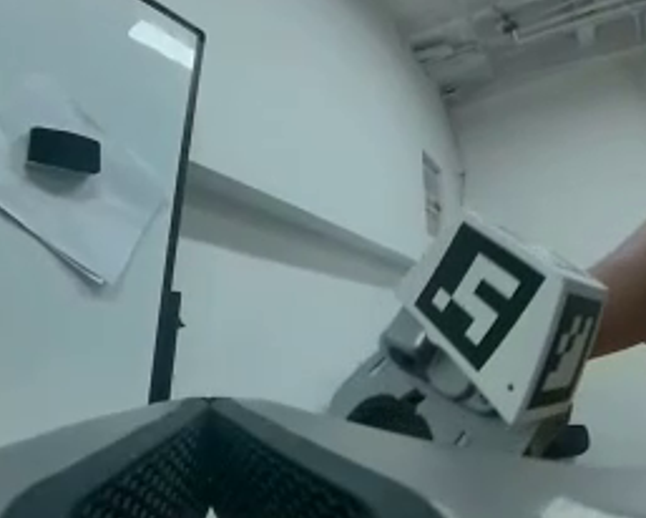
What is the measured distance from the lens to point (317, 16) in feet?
5.069

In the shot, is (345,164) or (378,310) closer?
(345,164)

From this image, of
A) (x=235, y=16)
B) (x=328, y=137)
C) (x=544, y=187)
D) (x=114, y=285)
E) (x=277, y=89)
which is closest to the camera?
(x=114, y=285)

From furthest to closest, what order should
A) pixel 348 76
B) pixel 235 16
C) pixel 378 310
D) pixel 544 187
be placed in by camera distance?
pixel 544 187 → pixel 378 310 → pixel 348 76 → pixel 235 16

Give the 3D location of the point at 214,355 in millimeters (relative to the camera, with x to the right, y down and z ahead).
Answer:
(-319, 302, 1113)

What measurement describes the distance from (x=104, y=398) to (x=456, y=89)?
3.500 metres

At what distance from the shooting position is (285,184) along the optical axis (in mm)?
1216

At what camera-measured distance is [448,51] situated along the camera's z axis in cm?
266.0

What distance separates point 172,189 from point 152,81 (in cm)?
21.6

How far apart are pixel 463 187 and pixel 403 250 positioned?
59.51 inches

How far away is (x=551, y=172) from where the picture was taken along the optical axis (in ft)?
9.237

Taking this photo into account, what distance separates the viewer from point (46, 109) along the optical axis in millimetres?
442

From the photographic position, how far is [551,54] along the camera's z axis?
9.260 feet

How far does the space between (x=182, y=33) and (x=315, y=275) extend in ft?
3.589

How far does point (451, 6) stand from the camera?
2.250m

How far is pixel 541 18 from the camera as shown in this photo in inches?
92.33

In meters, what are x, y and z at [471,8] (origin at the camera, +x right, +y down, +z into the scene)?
(1.097, -1.656, 2.313)

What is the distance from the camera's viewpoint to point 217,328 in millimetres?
1125

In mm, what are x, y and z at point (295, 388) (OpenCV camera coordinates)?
(-94, 502, 1451)

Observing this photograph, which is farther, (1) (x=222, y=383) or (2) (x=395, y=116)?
(2) (x=395, y=116)

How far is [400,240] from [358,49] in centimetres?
102.2

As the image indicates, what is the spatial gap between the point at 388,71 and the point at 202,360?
196.0 centimetres

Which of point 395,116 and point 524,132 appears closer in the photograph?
point 395,116
